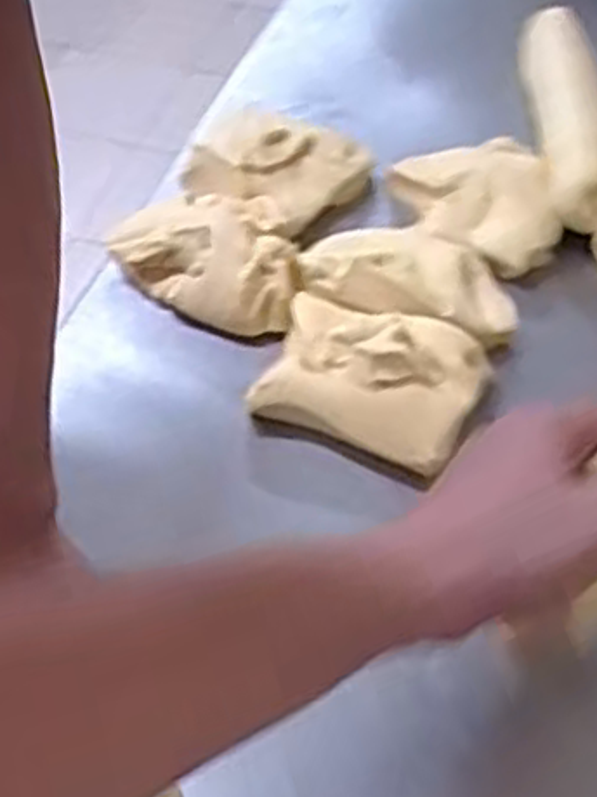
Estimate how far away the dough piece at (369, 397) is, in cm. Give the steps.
Edges: (283, 341), (475, 410)
Physical span ≈ 12.3 cm
Span in the image = √((475 - 283)² + (410 - 341)²) = 204 px
Focal length ≈ 1120 px
Distance = focal length × physical span / span in the image = 1120 × 12.3 / 204 = 67.5 cm
